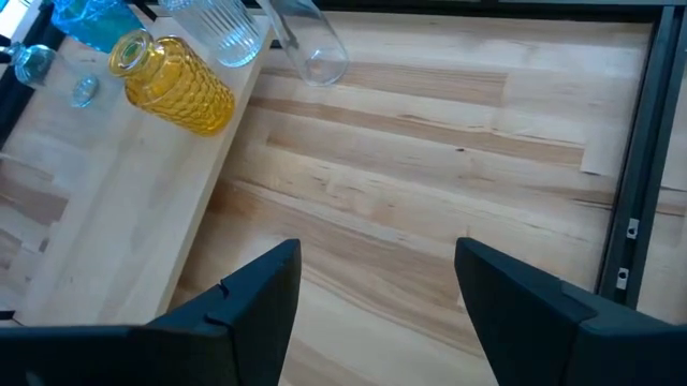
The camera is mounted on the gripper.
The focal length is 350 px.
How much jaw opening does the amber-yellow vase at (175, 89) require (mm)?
68 millimeters.

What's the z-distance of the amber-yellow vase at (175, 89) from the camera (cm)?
29.8 centimeters.

